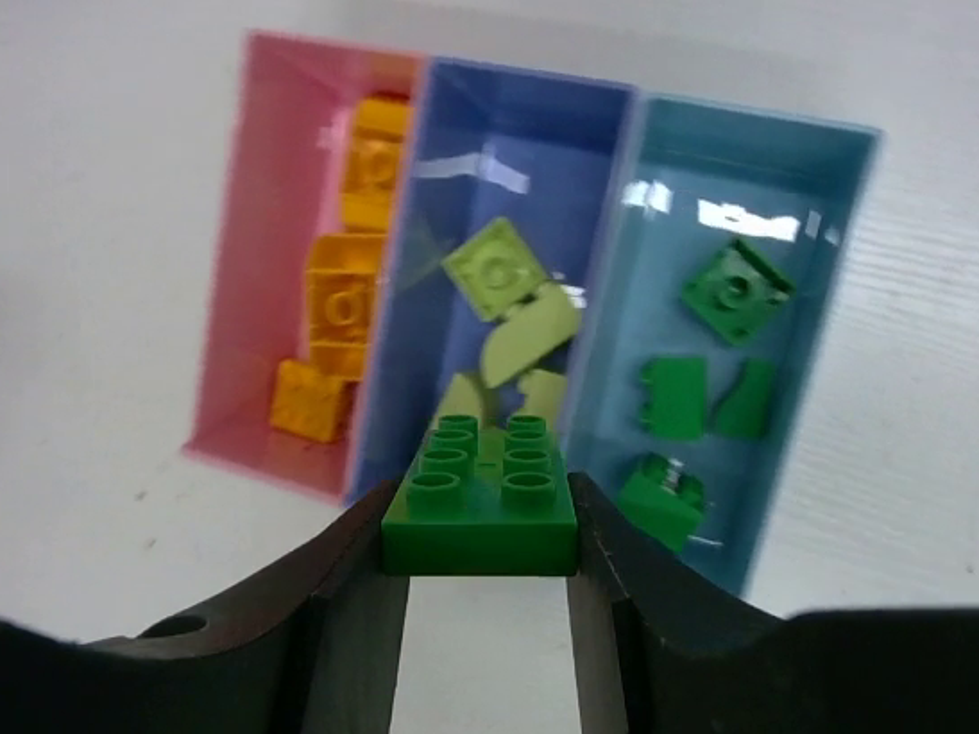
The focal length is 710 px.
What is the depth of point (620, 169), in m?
0.228
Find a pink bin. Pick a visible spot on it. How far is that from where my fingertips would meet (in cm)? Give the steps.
Where the fingertips would meet: at (488, 490), depth: about 14.9 cm
Pink bin: at (305, 88), depth: about 29.6 cm
Forward = object depth - fingertip depth = 29.6 - 14.9 = 14.7 cm
Right of the fingertips: about -8.3 cm
Down from the fingertips: about -15.0 cm
Distance = sqrt(forward^2 + right^2 + down^2) = sqrt(14.7^2 + (-8.3)^2 + (-15.0)^2) = 22.6 cm
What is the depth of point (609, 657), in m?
0.078
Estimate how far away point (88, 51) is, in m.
0.362
